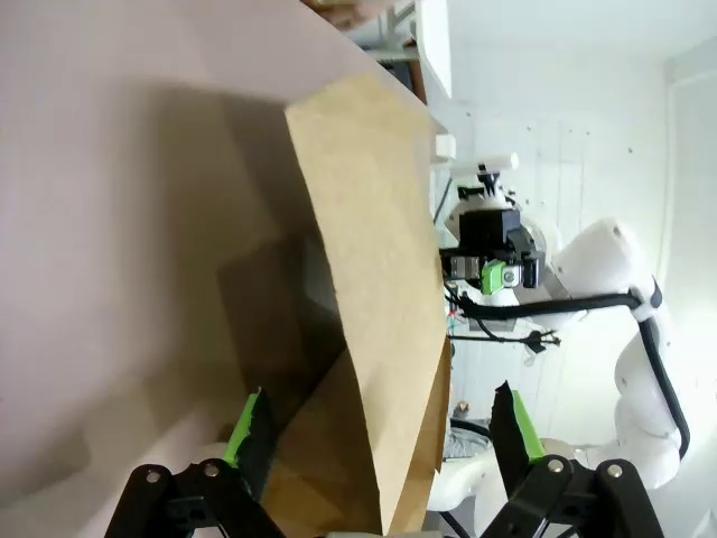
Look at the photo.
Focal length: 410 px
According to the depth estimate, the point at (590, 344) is 3.09 m from the camera.
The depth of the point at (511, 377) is 3.43 m.
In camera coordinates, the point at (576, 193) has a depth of 2.77 m.
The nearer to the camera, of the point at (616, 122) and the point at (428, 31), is the point at (428, 31).
